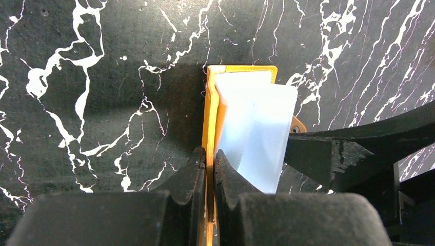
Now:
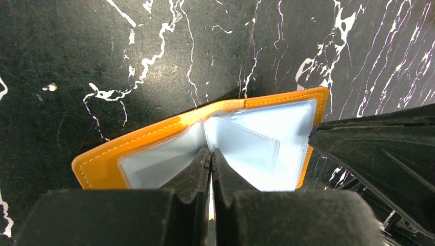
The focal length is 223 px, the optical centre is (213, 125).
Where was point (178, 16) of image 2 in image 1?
[203, 29]
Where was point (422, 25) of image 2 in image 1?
[416, 67]
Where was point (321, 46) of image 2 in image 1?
[309, 66]
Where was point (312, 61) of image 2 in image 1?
[300, 76]
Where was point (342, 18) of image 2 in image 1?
[329, 48]
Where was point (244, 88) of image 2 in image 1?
hidden
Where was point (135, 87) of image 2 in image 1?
[169, 67]
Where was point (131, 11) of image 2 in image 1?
[175, 22]
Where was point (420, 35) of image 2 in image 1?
[416, 75]
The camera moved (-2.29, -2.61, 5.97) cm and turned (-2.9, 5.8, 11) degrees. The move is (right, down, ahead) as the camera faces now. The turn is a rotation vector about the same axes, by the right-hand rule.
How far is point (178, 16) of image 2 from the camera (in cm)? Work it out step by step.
Same point in image 1: (203, 29)
Lens distortion: small
With the camera's turn undone = (203, 29) rotated by (2.9, -5.8, -11) degrees = (160, 20)
Shift in x = 160 - 178 = -18 px
Pixels from centre = 160 - 213 = -53 px
Depth = (focal length * move right - pixels from centre * move ahead) / shift = (223 * (-2.29) - (-53) * 5.97) / (-18) = (-510.67 - (-316.41)) / (-18) = -194.26 / (-18) = 10.8 cm
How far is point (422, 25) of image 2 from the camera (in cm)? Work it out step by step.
Same point in image 1: (416, 67)
Lens distortion: small
With the camera's turn undone = (416, 67) rotated by (2.9, -5.8, -11) degrees = (367, 26)
Shift in x = 367 - 422 = -55 px
Pixels from centre = 367 - 213 = 154 px
Depth = (focal length * move right - pixels from centre * move ahead) / shift = (223 * (-2.29) - 154 * 5.97) / (-55) = (-510.67 - 919.38) / (-55) = -1430.05 / (-55) = 26.0 cm
